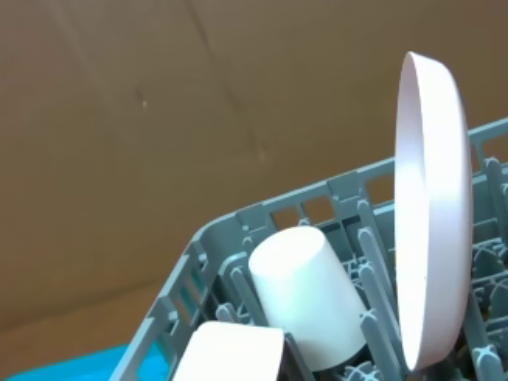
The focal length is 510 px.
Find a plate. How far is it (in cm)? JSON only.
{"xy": [432, 209], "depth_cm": 21.0}
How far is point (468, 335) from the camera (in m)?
0.270
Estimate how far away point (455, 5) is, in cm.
49.3
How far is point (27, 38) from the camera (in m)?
0.567
